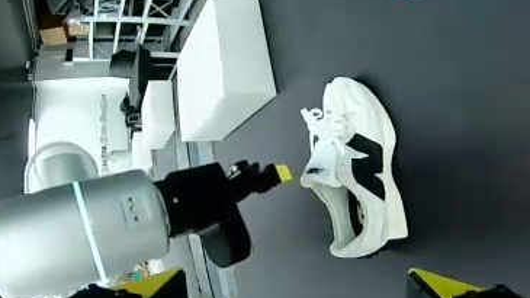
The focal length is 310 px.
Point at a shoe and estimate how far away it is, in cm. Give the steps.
Pixel: (352, 135)
Edge pixels: (338, 77), (360, 256)
Apparent size = √((360 - 338)² + (256 - 77)²) = 180 px
Physical size ≈ 28.4 cm
Distance from the camera = focal length × physical size / apparent size = 310 × 28.4 / 180 = 48.9 cm
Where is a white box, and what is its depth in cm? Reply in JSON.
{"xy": [225, 82], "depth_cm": 64.7}
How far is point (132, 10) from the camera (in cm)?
353.2
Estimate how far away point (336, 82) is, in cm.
48.8
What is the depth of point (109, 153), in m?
3.58
